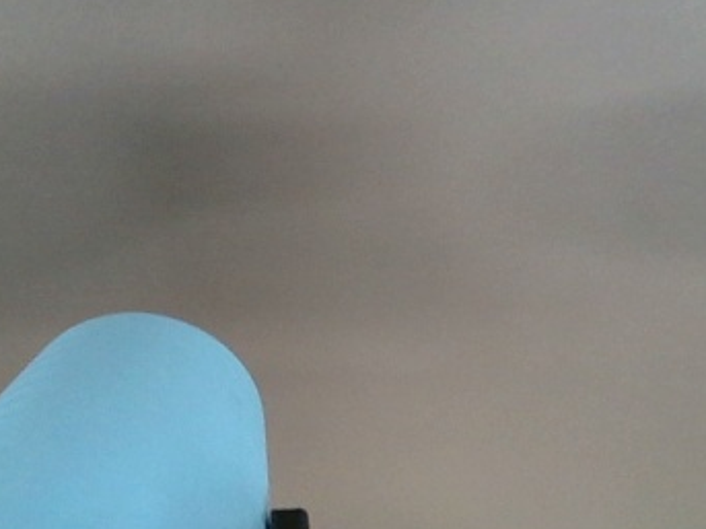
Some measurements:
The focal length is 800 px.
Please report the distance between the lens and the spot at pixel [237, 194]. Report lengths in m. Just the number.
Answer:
0.354
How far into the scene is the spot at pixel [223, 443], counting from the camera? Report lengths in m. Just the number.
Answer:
0.146
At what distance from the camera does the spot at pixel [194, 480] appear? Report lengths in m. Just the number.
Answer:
0.131
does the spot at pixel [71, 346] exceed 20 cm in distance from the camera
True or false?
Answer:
False
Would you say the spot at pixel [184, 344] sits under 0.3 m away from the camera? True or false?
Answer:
True
